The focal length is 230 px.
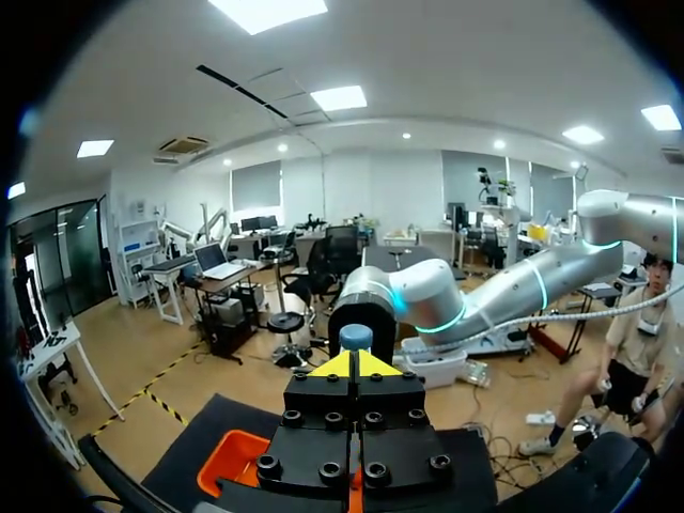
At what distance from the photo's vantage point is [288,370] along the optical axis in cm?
166.2

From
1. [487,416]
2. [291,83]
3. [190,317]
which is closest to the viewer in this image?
[487,416]

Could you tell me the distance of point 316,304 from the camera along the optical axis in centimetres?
280.0

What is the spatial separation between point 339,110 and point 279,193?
117.66 inches

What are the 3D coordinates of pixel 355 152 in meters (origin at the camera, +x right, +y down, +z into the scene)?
(0.055, -2.464, 4.429)

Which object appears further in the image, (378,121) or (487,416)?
(378,121)

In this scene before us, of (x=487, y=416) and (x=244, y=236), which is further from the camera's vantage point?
(x=244, y=236)

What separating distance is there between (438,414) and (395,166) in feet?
14.858

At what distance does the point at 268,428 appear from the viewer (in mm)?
402

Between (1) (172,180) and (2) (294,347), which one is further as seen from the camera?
(1) (172,180)

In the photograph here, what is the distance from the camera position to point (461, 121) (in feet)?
8.425

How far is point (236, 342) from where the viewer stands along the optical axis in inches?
78.75

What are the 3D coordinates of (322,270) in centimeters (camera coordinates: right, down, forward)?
(-31.5, 3.9, 233.4)

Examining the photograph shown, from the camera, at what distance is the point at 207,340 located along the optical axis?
77.62 inches

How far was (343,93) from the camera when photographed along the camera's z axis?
2.011 m

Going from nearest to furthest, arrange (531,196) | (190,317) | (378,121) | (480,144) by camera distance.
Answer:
(190,317) → (378,121) → (480,144) → (531,196)

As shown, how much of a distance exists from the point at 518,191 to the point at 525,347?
4292 mm

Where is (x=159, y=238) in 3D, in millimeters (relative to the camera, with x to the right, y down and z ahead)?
(-2192, -322, 1868)

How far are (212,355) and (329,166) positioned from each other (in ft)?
14.020

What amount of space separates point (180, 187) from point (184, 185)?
136 mm

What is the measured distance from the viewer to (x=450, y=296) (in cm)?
34.0

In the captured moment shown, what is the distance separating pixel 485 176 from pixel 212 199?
5816mm

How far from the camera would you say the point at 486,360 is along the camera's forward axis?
156.4 cm
